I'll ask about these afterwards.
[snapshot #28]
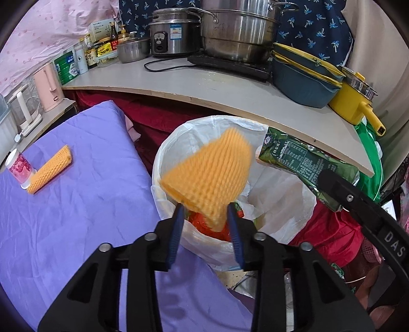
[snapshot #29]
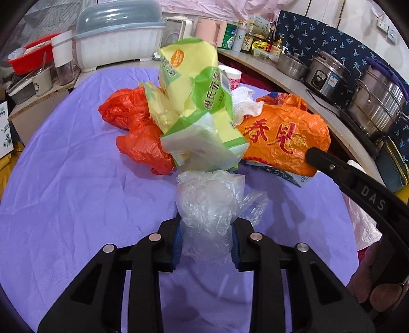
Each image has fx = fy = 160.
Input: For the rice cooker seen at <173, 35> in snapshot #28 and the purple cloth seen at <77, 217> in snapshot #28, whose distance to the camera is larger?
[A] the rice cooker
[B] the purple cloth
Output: A
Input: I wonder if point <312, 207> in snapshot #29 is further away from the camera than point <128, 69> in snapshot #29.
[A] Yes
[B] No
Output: B
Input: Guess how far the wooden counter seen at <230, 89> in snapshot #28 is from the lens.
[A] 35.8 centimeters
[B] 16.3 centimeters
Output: A
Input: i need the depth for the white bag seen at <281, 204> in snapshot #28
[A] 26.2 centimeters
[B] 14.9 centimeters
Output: A
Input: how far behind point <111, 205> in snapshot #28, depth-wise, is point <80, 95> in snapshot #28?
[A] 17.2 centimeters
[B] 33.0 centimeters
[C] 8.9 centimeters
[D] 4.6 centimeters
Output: B
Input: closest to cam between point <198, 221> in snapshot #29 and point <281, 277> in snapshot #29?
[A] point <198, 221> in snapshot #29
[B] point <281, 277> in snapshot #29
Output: B
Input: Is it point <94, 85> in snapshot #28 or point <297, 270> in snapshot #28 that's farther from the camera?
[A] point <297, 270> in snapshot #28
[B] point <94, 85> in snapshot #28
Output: B
